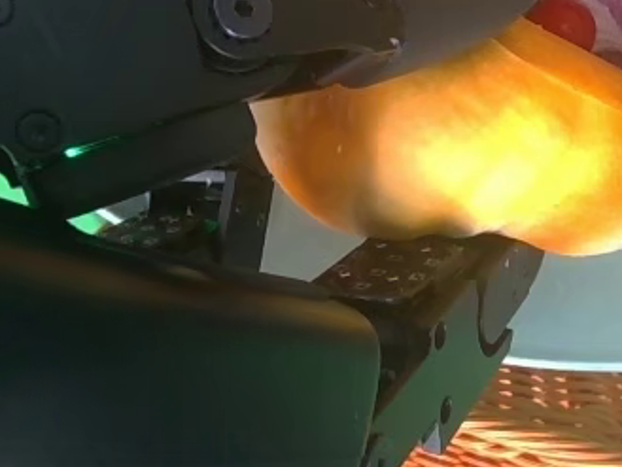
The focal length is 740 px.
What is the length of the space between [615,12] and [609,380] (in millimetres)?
173

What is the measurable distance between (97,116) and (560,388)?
21.5 centimetres

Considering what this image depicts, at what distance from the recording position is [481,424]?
240 mm

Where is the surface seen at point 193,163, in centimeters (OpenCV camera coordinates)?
(-1.6, -1.0, 10.5)

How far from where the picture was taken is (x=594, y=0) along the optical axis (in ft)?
0.451

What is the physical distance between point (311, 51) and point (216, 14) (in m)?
0.016

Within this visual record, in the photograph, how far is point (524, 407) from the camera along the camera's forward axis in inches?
9.77

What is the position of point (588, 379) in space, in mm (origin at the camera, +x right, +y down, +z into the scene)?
(103, 54, 269)

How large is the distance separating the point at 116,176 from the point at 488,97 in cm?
7.3

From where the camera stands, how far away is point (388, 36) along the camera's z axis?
0.112 metres

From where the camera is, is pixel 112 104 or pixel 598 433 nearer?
pixel 112 104

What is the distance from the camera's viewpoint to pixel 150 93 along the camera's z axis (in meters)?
0.098

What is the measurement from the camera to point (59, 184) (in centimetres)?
9.7

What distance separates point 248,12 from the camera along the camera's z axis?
0.326 ft

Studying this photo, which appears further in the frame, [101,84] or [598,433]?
[598,433]

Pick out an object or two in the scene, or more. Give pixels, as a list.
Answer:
- bread [471,150]

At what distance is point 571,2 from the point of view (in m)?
0.136
